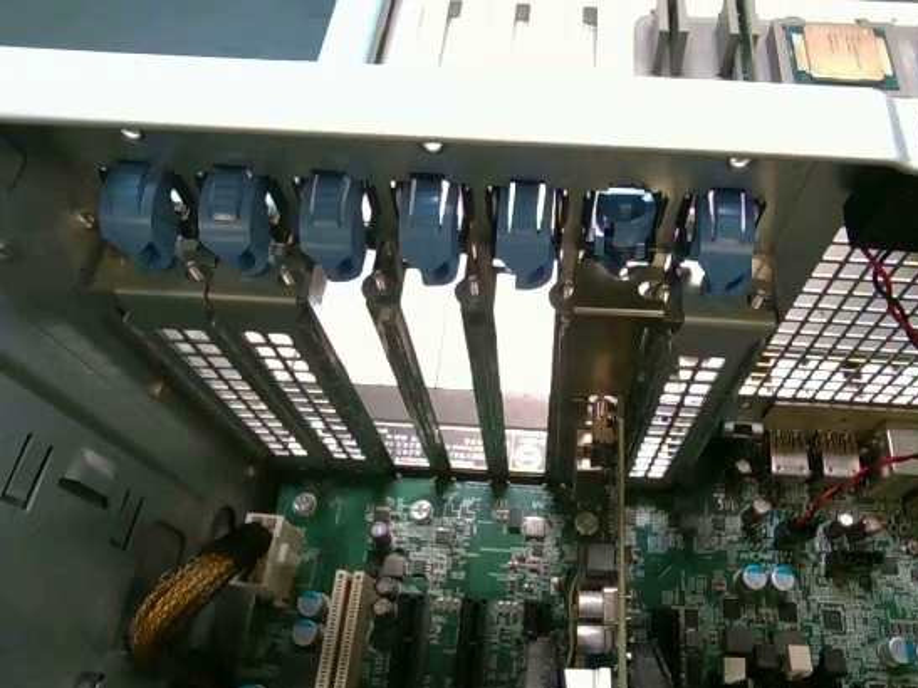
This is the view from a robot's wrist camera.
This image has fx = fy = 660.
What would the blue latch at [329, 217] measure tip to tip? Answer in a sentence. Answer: In the real world, the longest dimension of the blue latch at [329, 217] is about 2.1 centimetres.
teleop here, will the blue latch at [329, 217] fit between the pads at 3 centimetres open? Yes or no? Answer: Yes.
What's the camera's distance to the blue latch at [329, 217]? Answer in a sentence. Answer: The depth at the blue latch at [329, 217] is 13.2 centimetres.
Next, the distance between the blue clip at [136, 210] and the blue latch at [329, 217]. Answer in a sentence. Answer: The distance from the blue clip at [136, 210] to the blue latch at [329, 217] is 3.9 centimetres.
